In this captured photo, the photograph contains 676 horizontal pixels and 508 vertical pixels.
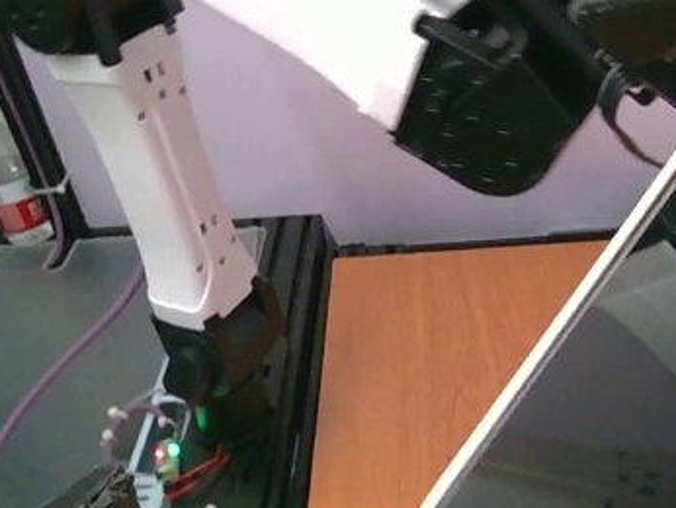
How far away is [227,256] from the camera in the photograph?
52.2 cm

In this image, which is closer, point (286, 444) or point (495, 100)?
point (495, 100)

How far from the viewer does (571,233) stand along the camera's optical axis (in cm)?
81.1

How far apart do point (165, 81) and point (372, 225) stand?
18.13 inches

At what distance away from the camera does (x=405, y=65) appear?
0.30 meters

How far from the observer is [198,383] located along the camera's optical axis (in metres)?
0.55

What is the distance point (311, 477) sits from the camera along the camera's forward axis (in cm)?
58.8

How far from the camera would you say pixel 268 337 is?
572 millimetres

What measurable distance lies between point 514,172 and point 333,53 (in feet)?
0.30

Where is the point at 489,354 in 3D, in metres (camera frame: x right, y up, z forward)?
(0.132, -0.088, 0.667)

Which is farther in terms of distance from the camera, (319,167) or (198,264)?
(319,167)

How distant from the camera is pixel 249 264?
0.55 meters

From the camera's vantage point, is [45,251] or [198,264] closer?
[198,264]

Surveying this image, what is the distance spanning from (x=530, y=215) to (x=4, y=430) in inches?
22.50

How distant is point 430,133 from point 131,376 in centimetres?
48.2

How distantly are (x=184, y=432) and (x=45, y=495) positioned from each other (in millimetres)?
118

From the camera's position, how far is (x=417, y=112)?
307 millimetres

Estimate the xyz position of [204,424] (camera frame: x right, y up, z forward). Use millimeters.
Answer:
(-102, -131, 591)

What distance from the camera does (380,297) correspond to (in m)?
0.75

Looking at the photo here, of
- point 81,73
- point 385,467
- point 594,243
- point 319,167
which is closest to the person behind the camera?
point 81,73

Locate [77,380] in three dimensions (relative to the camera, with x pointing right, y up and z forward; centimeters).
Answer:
(-24.0, -11.6, 71.0)

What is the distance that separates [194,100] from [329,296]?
0.25 m

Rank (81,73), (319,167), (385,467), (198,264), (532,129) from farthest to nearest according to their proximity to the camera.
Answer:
(319,167), (385,467), (198,264), (81,73), (532,129)
